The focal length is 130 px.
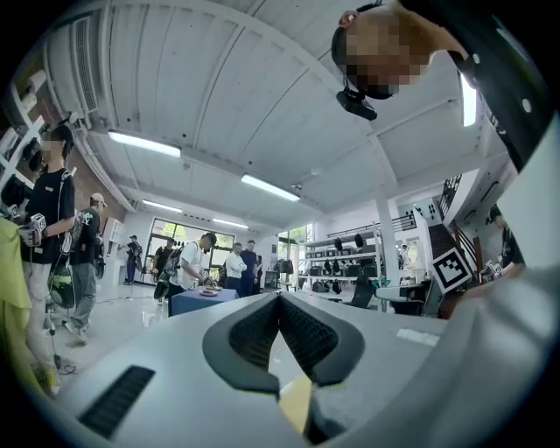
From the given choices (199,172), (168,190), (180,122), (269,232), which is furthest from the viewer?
(269,232)

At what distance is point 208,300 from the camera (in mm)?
1203

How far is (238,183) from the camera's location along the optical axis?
2781 millimetres

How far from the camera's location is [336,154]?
188.9cm

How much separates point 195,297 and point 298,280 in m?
2.825

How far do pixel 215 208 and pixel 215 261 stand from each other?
2.471m

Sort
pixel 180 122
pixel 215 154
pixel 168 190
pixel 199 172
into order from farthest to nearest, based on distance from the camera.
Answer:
pixel 168 190 > pixel 199 172 > pixel 215 154 > pixel 180 122

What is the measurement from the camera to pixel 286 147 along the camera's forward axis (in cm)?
186.2

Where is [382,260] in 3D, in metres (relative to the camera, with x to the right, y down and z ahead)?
(2.096, 0.726, 2.211)

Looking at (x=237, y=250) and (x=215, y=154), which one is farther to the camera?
(x=237, y=250)

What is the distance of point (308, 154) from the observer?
6.432 feet

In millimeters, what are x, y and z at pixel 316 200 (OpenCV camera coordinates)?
(989, -629, 3387)

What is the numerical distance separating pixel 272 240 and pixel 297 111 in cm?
570.7

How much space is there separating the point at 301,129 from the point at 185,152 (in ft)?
5.992

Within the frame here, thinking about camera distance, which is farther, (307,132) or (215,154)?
(215,154)

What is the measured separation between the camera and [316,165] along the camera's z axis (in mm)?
2192

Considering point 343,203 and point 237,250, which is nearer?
point 237,250

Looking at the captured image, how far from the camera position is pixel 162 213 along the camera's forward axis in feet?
13.769

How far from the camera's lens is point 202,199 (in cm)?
348.3

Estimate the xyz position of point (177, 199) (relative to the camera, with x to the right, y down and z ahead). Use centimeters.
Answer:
(-283.1, -70.9, 310.3)

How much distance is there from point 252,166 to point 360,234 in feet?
7.847

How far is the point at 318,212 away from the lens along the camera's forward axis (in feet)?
11.555

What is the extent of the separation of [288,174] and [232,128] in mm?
1308
